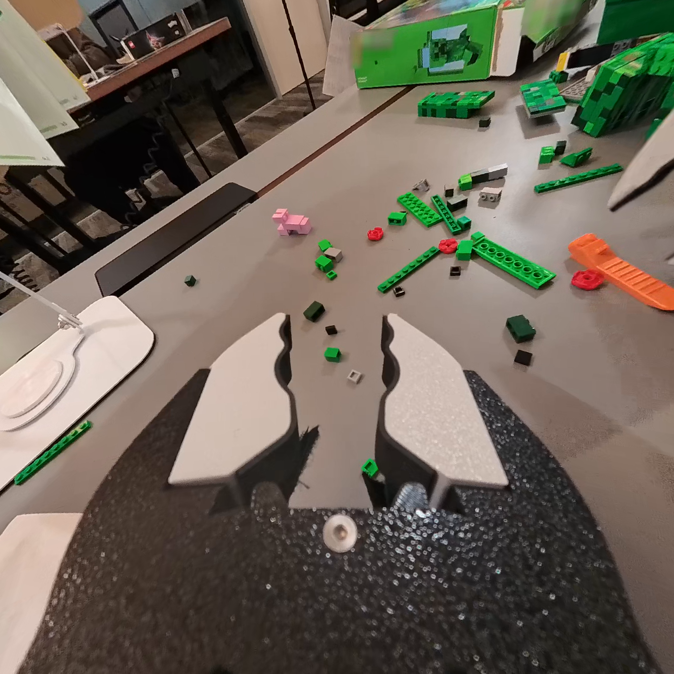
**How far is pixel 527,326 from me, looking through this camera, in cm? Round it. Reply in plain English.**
Looking through the camera, pixel 527,326 is about 18 centimetres away.

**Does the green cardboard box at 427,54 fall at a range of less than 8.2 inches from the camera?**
No

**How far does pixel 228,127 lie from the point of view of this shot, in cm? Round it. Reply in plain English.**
The distance from the camera to pixel 228,127 is 168 centimetres.

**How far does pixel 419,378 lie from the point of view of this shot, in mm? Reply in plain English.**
The range from the camera to pixel 419,378 is 89 millimetres.

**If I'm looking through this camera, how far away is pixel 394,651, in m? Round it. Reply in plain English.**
Looking through the camera, pixel 394,651 is about 0.04 metres away.

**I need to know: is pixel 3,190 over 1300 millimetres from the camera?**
Yes

